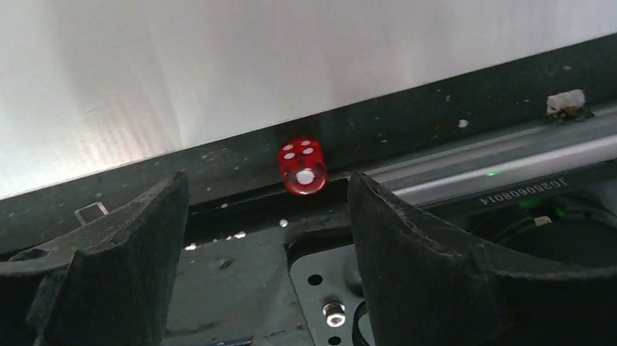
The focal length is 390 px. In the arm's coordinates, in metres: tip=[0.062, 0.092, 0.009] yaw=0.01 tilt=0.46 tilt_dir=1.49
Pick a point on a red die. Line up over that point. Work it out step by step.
Red die: pixel (299, 156)
Where the gripper would land: (267, 161)
Error right in the image ≈ 0.013 m
Error up in the image ≈ 0.005 m
Image right, in the arm's axes = (cos(yaw), sin(yaw)) = (cos(0.01), sin(0.01)) = (1.000, 0.010)
Image up, in the arm's axes = (-sin(yaw), cos(yaw)) = (-0.010, 1.000)
Move = error right * image right + error up * image up = 0.013 * (1.000, 0.010) + 0.005 * (-0.010, 1.000) = (0.013, 0.005) m
Target = tip + move = (0.062, 0.092) + (0.013, 0.005) = (0.075, 0.097) m
Length of the move = sqrt(0.013^2 + 0.005^2) = 0.014 m
Lined up before moving (within 0.02 m)? 0.014 < 0.02, so yes
